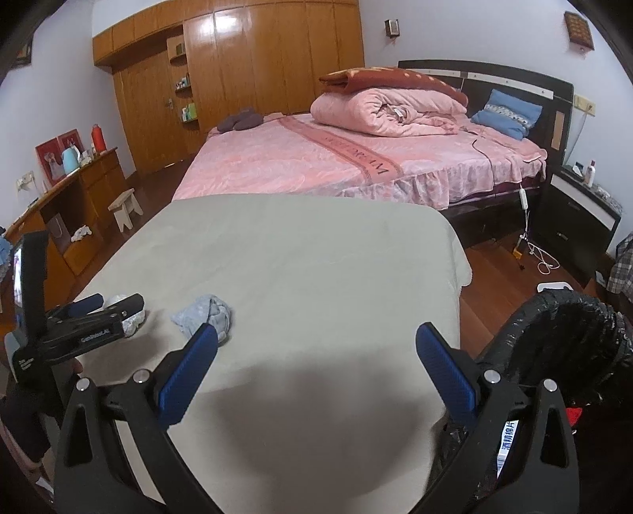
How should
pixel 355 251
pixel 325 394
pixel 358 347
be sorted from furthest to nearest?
pixel 355 251, pixel 358 347, pixel 325 394

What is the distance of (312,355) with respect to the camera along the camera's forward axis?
7.65 inches

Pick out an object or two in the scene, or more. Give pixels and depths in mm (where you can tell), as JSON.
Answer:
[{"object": "black bag", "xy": [570, 335]}, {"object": "small stool", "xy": [126, 207], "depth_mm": 1546}, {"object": "pink bed", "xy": [316, 158], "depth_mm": 759}, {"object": "table", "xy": [296, 245], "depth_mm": 311}, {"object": "paper ball", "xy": [134, 322], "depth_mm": 213}, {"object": "dark nightstand", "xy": [582, 214]}]

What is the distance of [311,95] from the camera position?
2643 millimetres

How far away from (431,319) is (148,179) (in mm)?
3774

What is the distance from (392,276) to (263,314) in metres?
0.142

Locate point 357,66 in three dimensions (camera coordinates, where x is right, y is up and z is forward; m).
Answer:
(0.543, 2.630, 2.498)

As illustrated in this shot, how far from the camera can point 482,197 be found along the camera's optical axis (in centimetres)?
85.4

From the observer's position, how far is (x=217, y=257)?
0.308 m

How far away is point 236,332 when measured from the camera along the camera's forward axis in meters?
0.217

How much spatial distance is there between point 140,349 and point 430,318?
12.04 inches

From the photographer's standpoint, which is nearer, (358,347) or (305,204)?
(358,347)

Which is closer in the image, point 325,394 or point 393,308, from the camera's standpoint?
point 325,394

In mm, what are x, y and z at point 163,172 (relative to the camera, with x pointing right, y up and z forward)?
(-2193, 1242, 2796)

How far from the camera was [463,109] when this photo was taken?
3.028ft

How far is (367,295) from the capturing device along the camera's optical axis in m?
0.238

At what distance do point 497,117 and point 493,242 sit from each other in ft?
2.671

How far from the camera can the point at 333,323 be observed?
8.54 inches
